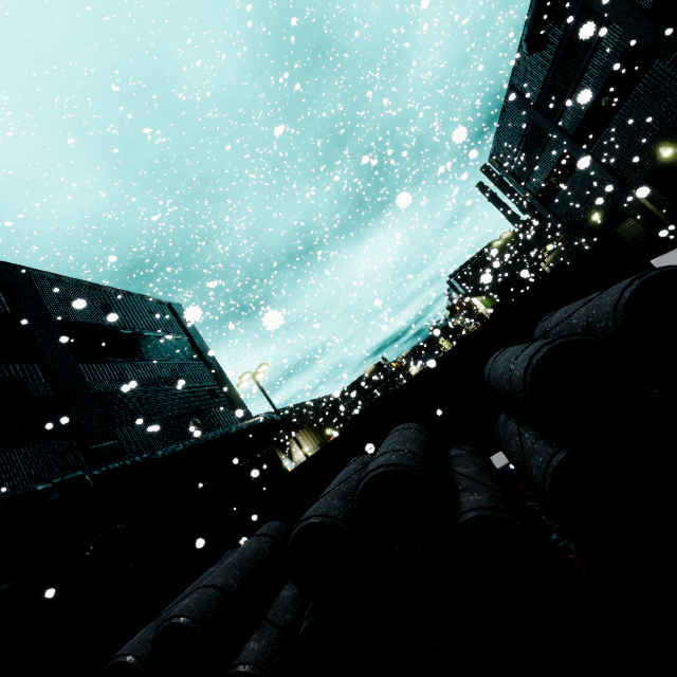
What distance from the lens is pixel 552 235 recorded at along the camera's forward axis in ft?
222

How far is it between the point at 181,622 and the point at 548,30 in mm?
27608

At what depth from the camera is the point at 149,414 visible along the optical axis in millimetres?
12875

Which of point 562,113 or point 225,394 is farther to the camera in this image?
point 562,113

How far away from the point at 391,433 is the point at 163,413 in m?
11.6

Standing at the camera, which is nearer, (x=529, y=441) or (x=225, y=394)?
(x=529, y=441)

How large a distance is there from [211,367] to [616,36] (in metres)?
25.2

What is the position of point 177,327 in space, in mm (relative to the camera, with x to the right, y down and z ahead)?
(-8839, -609, 18547)

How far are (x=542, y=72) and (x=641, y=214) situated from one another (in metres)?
10.6

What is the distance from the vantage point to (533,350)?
9.96 ft

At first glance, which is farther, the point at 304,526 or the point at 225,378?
the point at 225,378

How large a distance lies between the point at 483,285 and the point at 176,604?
2955 inches

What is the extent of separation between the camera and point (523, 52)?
20438mm

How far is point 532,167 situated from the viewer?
27.1 m

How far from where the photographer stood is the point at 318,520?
3.31 m

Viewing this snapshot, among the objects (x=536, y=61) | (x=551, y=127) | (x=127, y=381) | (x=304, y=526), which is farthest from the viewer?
(x=551, y=127)

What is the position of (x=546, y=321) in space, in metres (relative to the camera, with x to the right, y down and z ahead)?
(2.85, -0.24, 4.65)

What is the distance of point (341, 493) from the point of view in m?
3.88

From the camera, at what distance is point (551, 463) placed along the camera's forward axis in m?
2.85

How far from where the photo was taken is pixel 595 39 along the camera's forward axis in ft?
54.6

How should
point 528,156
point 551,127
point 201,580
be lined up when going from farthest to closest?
point 528,156, point 551,127, point 201,580

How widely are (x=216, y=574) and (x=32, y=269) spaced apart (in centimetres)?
1399

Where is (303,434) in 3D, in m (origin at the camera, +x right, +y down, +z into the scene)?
(-4.10, 11.07, 39.16)
